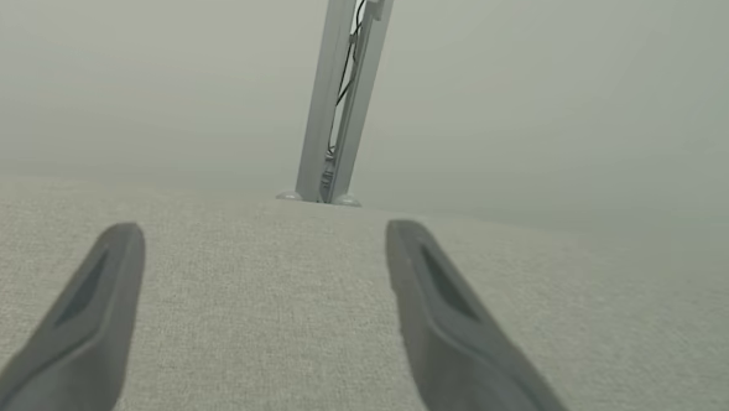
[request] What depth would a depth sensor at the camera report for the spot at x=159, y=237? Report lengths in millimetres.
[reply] about 375 millimetres
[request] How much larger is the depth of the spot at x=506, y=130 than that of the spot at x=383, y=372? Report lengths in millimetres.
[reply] about 492 millimetres
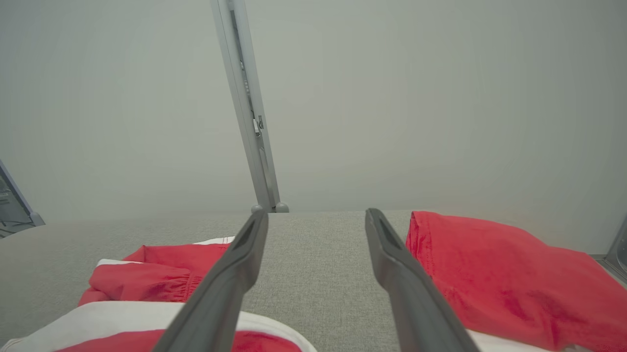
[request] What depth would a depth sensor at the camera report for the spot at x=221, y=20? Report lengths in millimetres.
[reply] about 560 millimetres
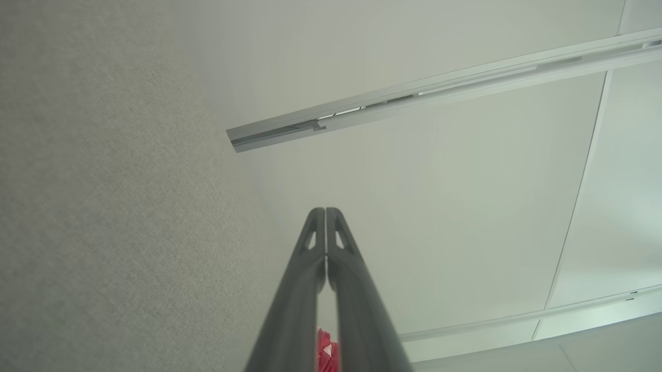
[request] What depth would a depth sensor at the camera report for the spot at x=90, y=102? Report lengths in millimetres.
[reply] about 165 millimetres
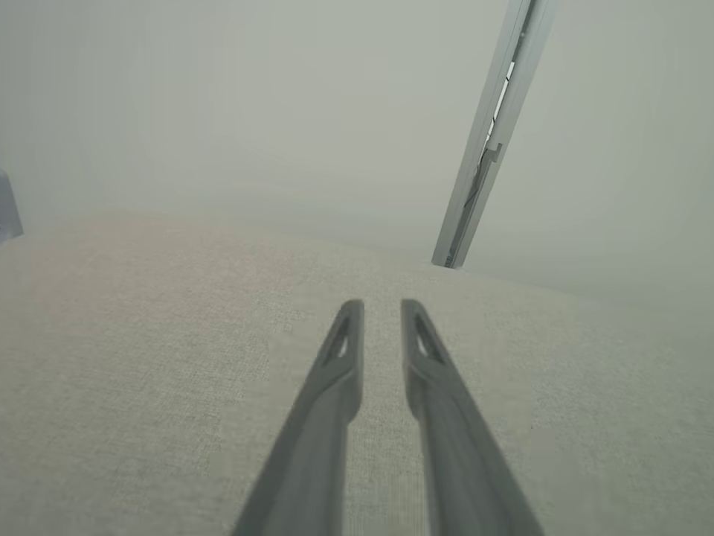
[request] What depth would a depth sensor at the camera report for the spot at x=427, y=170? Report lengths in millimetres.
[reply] about 688 millimetres
